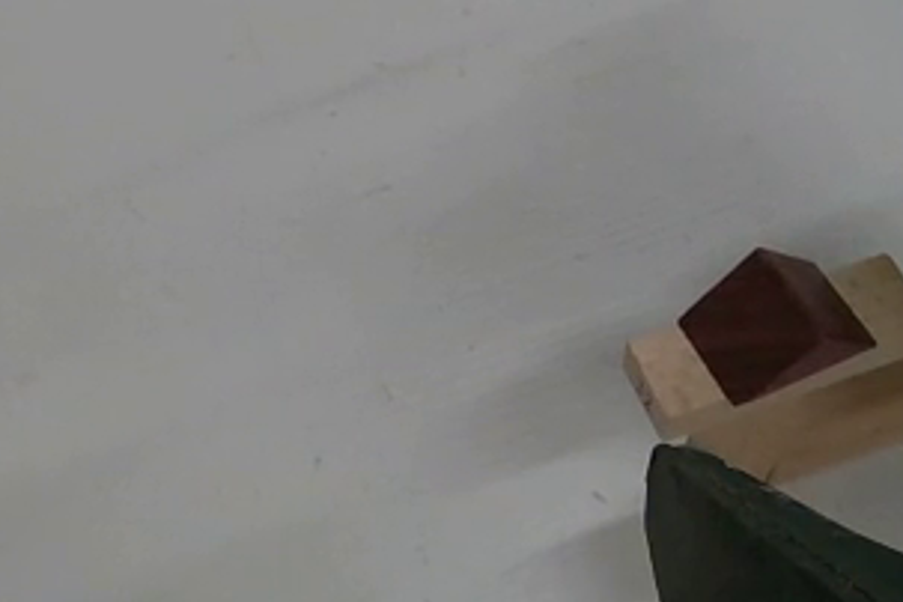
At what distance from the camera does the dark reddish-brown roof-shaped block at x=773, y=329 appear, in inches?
11.3 inches

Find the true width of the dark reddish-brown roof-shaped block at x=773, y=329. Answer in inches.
1.5 inches

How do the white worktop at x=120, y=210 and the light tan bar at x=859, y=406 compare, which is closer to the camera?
the light tan bar

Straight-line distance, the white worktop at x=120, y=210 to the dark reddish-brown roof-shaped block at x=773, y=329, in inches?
10.4 inches

